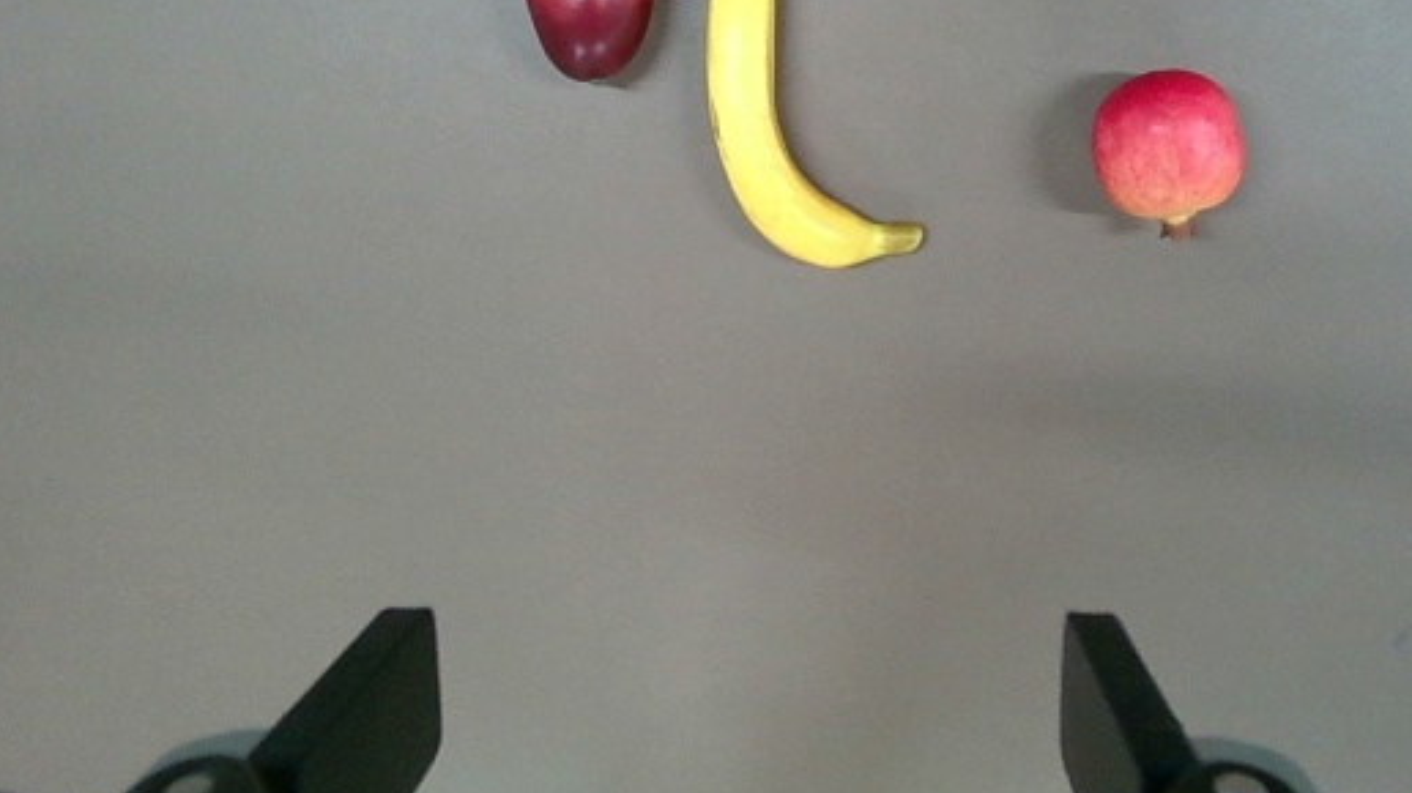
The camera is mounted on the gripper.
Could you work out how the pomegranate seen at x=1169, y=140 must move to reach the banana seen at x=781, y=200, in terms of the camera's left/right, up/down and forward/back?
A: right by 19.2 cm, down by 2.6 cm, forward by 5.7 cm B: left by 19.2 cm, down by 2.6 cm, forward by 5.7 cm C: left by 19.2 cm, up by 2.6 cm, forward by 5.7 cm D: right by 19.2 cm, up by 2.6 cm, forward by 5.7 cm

B

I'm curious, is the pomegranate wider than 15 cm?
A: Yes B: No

B

